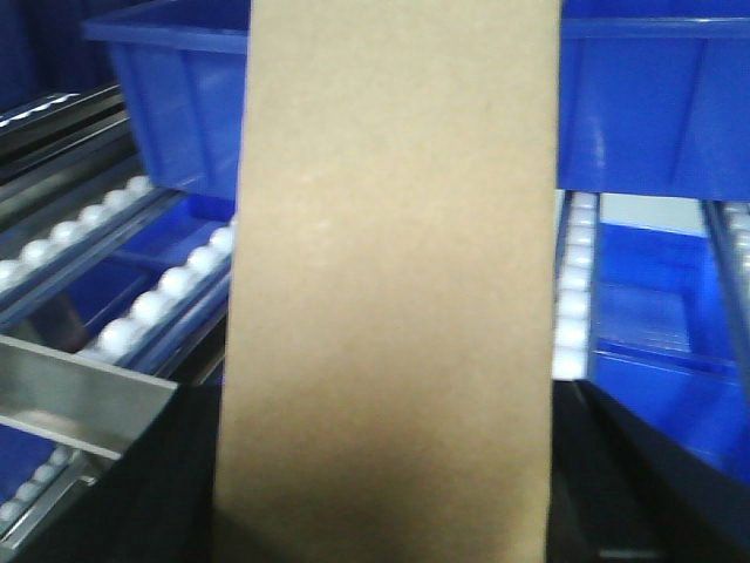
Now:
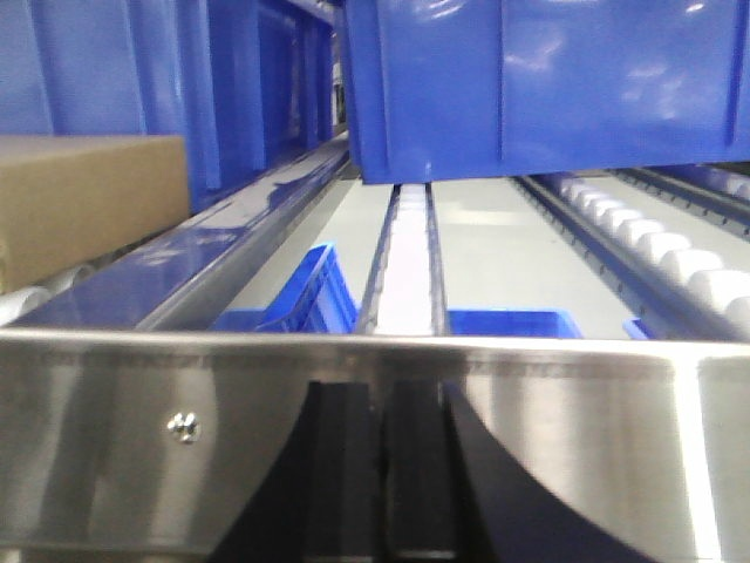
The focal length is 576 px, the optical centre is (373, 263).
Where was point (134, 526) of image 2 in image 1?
out of view
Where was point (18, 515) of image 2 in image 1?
out of view
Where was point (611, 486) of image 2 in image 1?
out of view
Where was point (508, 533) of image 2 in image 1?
on the gripper
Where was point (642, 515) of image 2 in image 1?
out of view
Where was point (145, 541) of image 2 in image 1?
out of view
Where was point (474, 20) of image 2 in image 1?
[585, 73]
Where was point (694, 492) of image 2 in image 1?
out of view
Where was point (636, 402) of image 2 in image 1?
out of view
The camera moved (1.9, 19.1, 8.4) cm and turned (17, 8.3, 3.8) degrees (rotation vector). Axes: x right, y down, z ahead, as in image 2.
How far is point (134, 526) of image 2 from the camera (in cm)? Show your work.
In image 1: out of view, so can't triangulate
Depth ≈ 14.8 cm
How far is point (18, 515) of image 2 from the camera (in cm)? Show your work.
In image 1: out of view, so can't triangulate
Depth ≈ 15.2 cm
